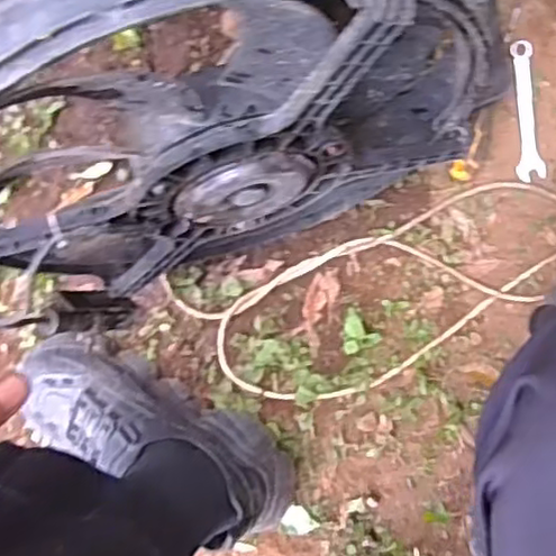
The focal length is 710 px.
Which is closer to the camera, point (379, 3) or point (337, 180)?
point (379, 3)

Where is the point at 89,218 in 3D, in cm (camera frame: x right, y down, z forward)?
(-12.1, -4.1, 48.9)

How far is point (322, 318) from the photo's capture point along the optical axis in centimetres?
74.6

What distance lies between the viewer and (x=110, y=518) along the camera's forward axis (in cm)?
57.7

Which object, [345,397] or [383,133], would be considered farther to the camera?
[345,397]

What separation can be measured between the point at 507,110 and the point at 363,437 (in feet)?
1.20

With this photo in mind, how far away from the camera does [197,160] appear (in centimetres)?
45.3

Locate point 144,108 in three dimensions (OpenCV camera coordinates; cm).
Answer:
(-8.1, -10.6, 44.7)

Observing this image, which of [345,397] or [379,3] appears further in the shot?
[345,397]

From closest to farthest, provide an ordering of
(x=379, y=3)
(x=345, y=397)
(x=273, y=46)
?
(x=379, y=3), (x=273, y=46), (x=345, y=397)

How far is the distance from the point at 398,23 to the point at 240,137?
13.0 cm

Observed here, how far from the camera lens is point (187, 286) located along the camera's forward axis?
0.76m

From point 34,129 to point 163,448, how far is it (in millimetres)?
348

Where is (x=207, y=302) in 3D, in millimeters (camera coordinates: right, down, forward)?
(-70, 22, 766)

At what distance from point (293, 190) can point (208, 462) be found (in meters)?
0.30

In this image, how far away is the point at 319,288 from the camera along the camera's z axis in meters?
0.74

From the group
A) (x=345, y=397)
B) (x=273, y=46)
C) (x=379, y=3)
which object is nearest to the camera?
(x=379, y=3)

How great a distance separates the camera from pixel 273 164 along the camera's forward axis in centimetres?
48.1

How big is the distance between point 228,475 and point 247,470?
0.075 feet

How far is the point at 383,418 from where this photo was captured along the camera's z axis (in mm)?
745

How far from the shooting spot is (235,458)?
0.72 meters

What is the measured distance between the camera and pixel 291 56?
1.431ft

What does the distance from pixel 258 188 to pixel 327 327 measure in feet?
0.89
